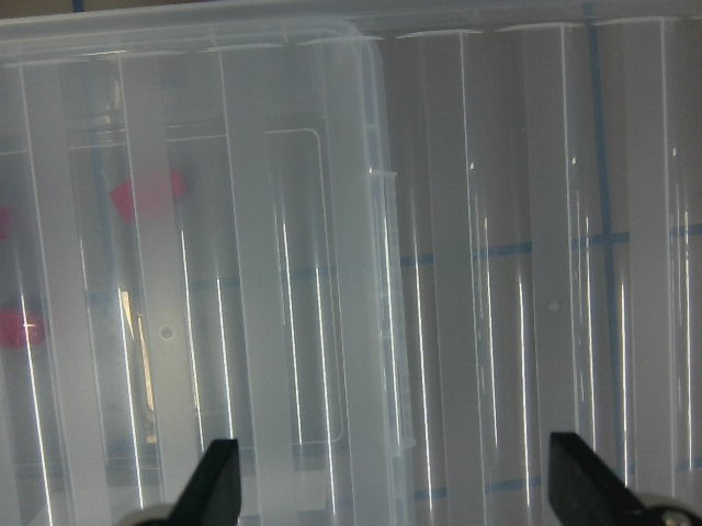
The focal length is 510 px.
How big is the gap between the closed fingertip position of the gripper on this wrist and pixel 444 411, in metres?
0.374

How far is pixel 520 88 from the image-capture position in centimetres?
48.9

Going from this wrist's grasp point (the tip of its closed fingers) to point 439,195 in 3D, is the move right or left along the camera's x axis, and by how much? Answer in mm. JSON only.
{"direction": "right", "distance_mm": 72}

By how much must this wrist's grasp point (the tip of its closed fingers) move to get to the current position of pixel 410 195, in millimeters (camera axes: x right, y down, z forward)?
(44, -123, 335)

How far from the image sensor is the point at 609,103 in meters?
0.491

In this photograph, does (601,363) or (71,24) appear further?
(601,363)

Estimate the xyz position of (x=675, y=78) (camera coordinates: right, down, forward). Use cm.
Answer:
(31.1, -17.9, 49.0)

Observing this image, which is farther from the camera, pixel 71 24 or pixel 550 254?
pixel 550 254

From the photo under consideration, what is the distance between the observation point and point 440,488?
0.520m

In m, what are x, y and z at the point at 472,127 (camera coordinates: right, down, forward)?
(0.114, -0.130, 0.491)

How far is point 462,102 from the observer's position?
489 mm

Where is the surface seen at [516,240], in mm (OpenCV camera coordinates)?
(160, -22, 501)

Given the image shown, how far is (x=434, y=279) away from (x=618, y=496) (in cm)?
39.4

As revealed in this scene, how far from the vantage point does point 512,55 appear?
0.486m

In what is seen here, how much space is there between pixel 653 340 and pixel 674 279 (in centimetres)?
6.4

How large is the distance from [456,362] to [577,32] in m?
0.339

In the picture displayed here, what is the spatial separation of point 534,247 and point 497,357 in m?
0.116

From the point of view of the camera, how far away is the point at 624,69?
1.602 ft

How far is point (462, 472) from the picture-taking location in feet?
1.703

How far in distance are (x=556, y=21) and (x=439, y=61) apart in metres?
0.118

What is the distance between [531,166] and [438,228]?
0.108 metres

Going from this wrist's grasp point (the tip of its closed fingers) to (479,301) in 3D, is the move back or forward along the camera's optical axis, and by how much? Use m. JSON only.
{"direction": "forward", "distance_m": 0.345}

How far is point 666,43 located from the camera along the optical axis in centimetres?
48.7

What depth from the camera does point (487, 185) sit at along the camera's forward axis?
49.6 centimetres

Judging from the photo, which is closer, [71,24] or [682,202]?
[71,24]
